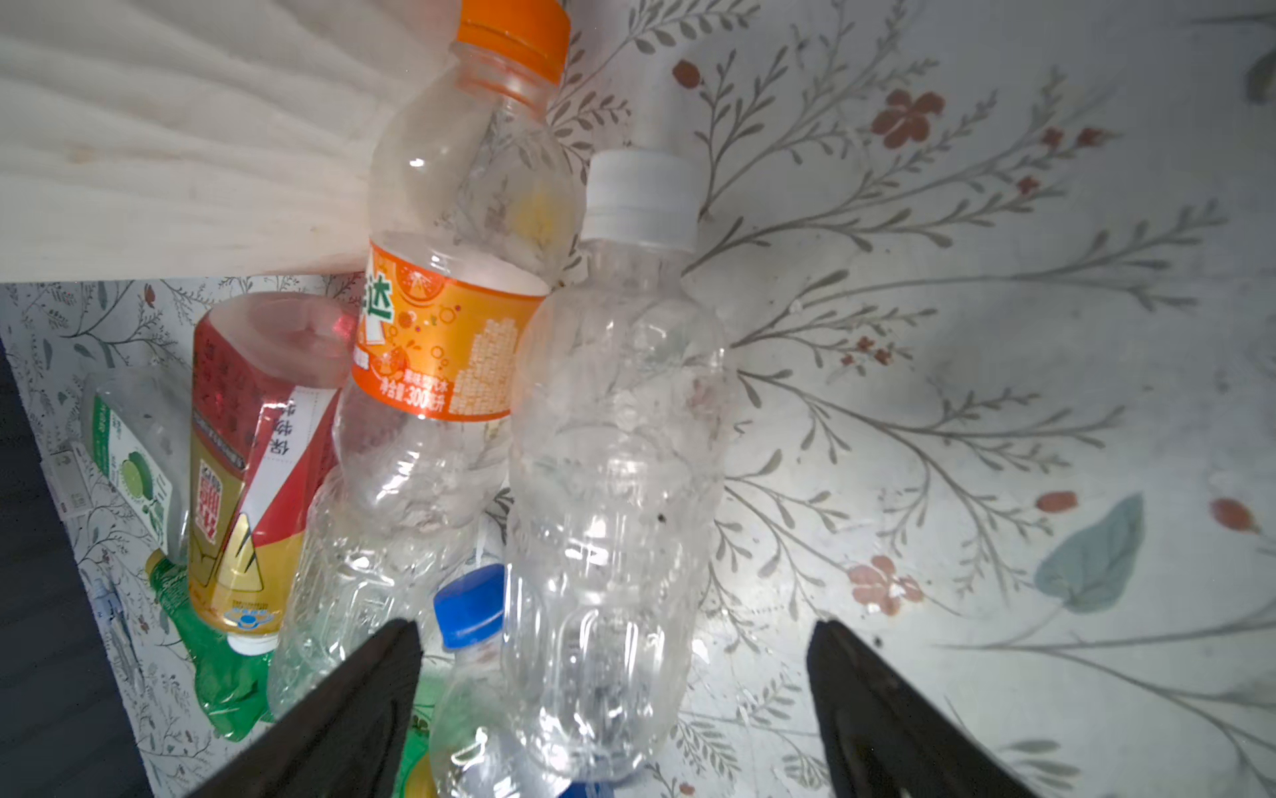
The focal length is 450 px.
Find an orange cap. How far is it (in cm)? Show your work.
Pixel: (520, 28)
Endpoints: (460, 27), (568, 44)
Size in the image = √((568 - 460)² + (44 - 27)²) = 109 px
True size ≈ 2.9 cm
Depth = focal length × true size / size in the image = 450 × 2.9 / 109 = 12.0 cm
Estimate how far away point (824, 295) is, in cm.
13.4
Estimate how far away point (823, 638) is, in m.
0.097
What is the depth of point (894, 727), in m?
0.073
